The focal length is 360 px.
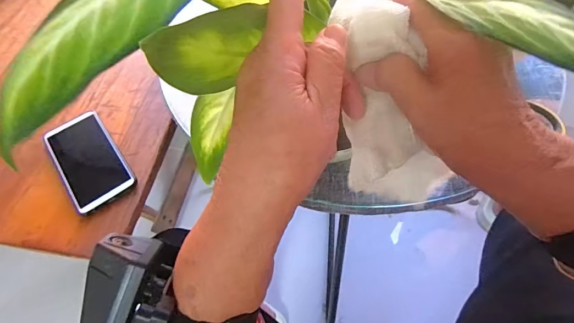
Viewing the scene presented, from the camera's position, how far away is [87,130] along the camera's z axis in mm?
517

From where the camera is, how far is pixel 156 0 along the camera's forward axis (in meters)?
0.158

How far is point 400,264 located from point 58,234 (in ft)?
2.283

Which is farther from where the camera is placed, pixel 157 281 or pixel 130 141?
pixel 130 141

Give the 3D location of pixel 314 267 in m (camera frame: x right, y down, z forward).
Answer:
(0.069, 0.260, 0.898)

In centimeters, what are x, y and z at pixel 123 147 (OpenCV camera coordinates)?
(-22.6, -2.0, 50.1)

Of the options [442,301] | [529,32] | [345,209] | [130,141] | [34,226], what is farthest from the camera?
[442,301]

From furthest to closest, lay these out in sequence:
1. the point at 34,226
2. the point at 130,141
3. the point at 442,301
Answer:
the point at 442,301 > the point at 130,141 > the point at 34,226

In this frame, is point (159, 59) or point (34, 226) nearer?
point (159, 59)

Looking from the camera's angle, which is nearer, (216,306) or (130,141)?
(216,306)

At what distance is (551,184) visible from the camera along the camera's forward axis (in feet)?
0.604

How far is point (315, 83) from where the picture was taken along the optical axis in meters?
0.174

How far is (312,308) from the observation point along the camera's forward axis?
871mm

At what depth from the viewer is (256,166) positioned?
0.543 ft

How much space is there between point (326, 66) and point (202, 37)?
0.063 metres

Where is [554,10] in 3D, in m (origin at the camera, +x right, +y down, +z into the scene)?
(0.150, -0.085, 0.195)

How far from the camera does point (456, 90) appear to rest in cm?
18.8

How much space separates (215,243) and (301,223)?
75.6 cm

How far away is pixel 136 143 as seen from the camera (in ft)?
1.659

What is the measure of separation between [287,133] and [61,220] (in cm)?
40.6

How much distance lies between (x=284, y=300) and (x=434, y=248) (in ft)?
1.213

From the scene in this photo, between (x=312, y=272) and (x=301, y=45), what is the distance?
0.789 m

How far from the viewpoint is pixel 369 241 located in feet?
2.880
